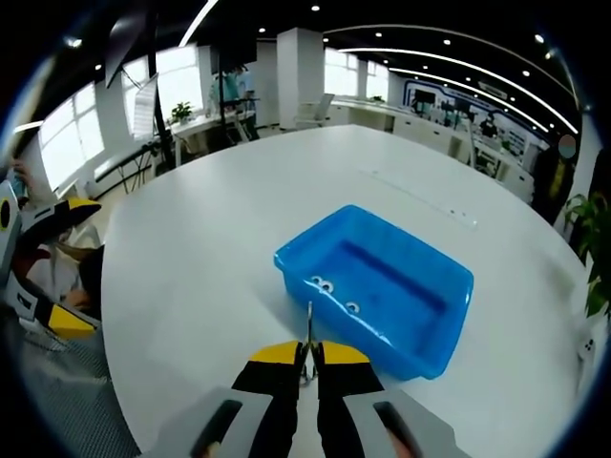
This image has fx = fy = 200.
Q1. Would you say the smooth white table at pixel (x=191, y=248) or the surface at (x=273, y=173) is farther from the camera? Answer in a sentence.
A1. Between the smooth white table at pixel (x=191, y=248) and the surface at (x=273, y=173), the one lying at greater depth is the surface at (x=273, y=173).

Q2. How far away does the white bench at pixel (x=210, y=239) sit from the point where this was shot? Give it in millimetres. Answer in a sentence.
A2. The range from the camera to the white bench at pixel (x=210, y=239) is 271 mm.

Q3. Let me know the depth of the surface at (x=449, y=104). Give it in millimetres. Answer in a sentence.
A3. Seen from the camera, the surface at (x=449, y=104) lies at a depth of 3037 mm.

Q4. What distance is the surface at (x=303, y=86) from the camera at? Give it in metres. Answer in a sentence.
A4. The estimated depth of the surface at (x=303, y=86) from the camera is 3.176 m.

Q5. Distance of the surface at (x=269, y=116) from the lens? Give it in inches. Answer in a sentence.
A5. The surface at (x=269, y=116) appears at a camera distance of 156.6 in.

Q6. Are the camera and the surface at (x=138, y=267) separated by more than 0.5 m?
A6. no

